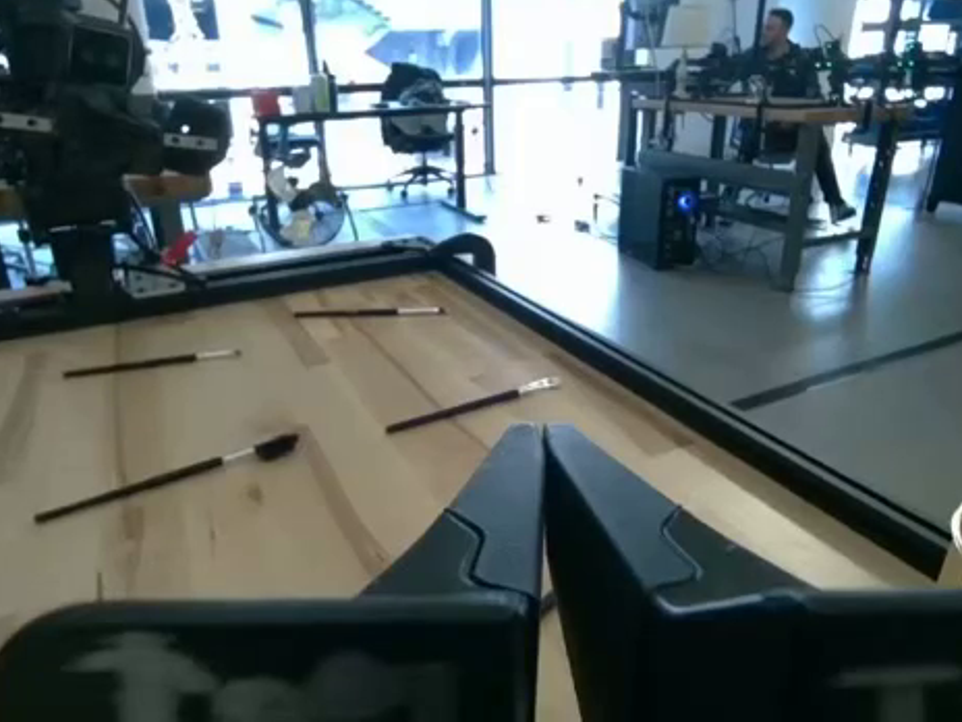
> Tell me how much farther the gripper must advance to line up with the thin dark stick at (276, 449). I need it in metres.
0.292
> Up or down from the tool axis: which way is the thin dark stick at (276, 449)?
down
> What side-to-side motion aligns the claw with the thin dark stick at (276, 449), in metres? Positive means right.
-0.149
